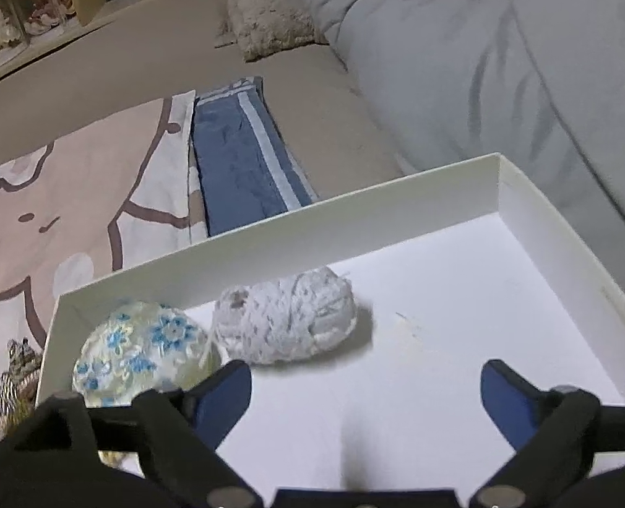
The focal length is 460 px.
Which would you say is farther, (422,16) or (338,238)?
(422,16)

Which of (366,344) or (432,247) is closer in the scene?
(366,344)

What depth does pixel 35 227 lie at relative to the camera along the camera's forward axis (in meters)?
0.429

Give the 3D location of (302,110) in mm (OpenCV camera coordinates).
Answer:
(-14, -161, 501)

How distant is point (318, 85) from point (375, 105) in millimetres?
154

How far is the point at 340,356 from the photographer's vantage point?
0.258m

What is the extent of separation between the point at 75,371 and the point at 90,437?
21.8cm

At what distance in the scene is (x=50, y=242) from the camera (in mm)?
403

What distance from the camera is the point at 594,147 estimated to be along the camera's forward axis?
0.223m

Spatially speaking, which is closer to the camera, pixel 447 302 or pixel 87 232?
pixel 447 302

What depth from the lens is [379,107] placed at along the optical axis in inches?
15.96

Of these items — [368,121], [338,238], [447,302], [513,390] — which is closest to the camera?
[513,390]

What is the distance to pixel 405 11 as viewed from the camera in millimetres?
395

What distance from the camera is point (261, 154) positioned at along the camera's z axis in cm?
42.1

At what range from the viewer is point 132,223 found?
38.2cm

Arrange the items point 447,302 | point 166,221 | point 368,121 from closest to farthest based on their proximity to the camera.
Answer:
point 447,302 < point 166,221 < point 368,121

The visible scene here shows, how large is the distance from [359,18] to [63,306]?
1.274ft

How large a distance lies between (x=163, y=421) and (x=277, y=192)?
31.1 cm

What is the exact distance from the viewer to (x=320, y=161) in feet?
1.394

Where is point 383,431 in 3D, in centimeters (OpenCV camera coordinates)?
(3.5, 9.1, 22.2)

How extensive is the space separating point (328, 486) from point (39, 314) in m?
0.282

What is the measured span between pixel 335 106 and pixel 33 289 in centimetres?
36.5

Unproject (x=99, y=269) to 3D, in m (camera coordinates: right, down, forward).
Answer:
(-0.181, 0.013, 0.359)
